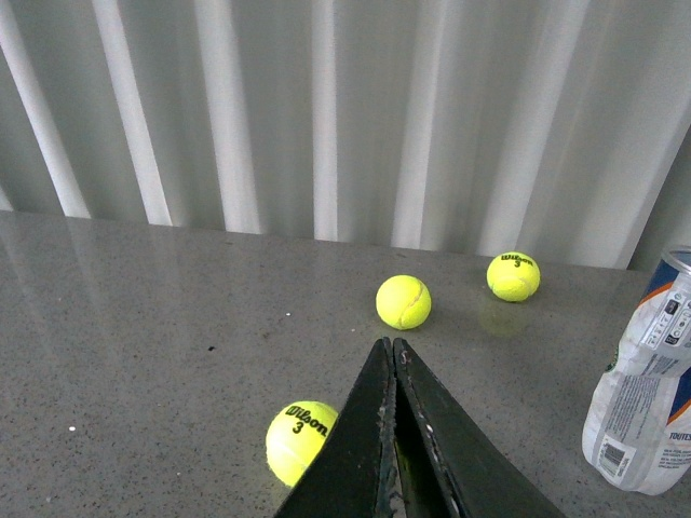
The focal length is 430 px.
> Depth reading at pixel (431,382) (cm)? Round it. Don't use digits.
eight centimetres
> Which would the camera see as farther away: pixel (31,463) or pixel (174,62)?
pixel (174,62)
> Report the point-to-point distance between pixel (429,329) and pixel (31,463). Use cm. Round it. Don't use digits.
forty-two centimetres
